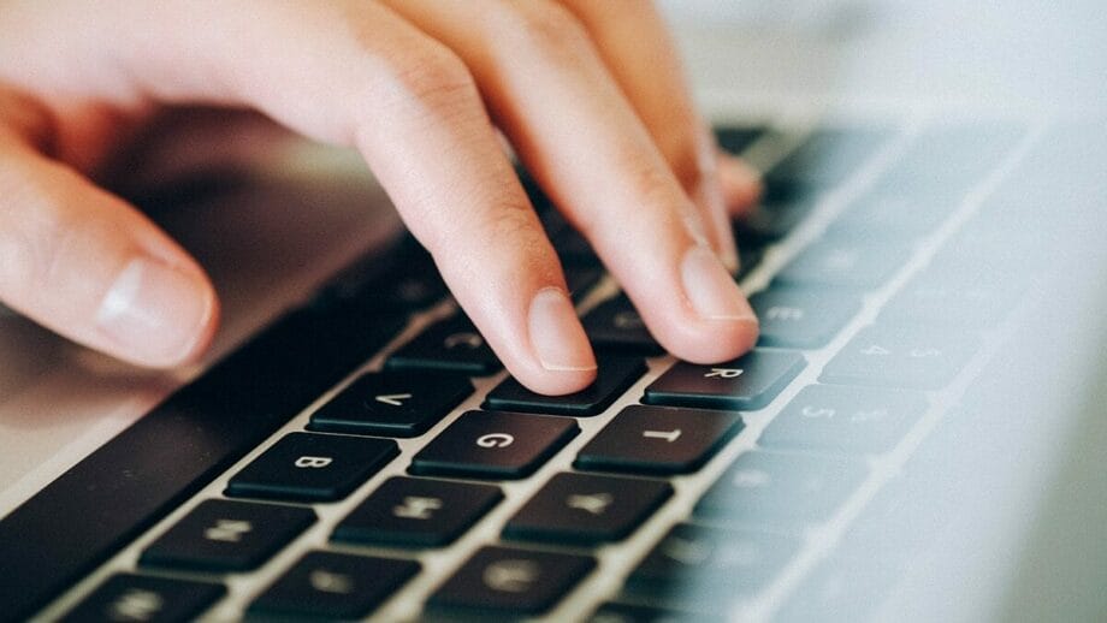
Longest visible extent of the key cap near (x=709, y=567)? 1.7 cm
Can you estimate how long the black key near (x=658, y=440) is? 1.9 cm
